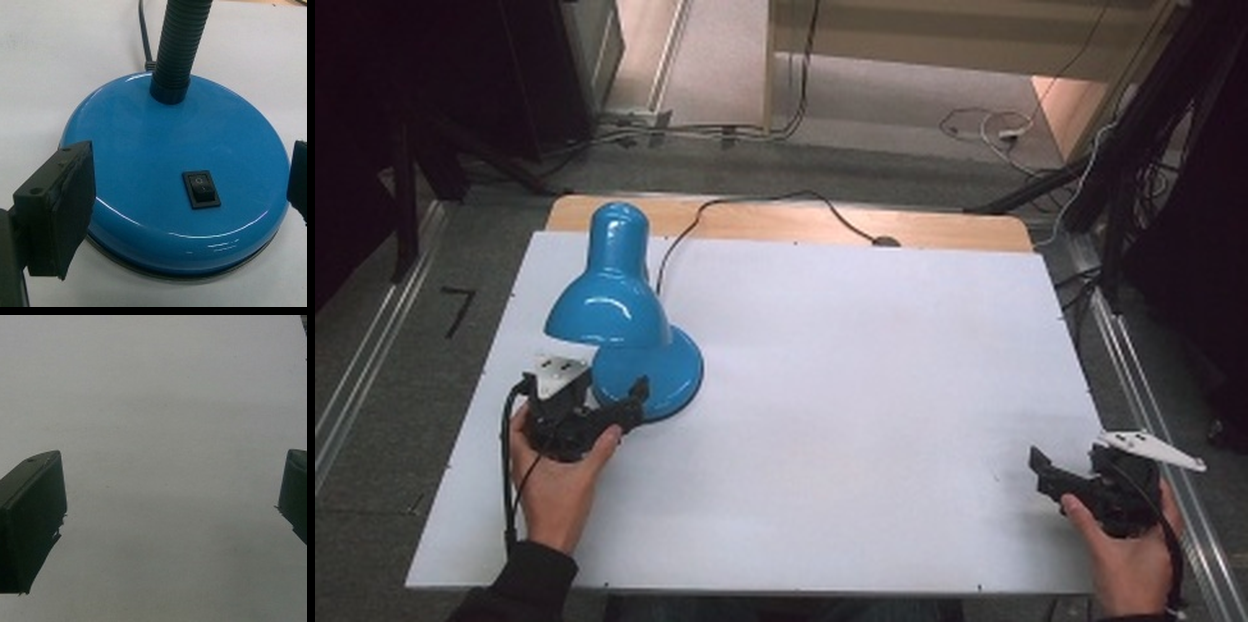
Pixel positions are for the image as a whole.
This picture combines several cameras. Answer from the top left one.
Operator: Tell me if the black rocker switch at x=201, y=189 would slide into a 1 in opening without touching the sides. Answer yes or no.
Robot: Yes.
